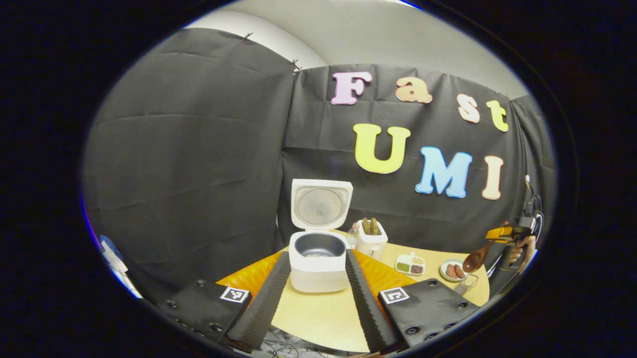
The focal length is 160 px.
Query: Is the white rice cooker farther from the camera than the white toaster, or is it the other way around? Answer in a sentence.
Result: The white toaster lies farther out.
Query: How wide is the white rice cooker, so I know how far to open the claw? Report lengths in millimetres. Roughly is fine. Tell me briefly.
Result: Something like 245mm.
